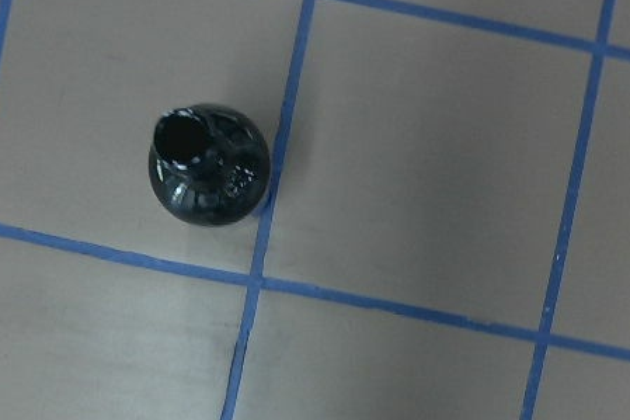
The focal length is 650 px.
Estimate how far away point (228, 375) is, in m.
0.53
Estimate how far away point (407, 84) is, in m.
0.53
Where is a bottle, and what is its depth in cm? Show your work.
Pixel: (222, 183)
Edge pixels: (149, 165), (270, 165)
Apparent size = 270 − 149 = 121 px
Physical size ≈ 7.1 cm
Depth = focal length × physical size ÷ apparent size = 650 × 7.1 ÷ 121 = 38.1 cm
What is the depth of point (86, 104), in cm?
52.2
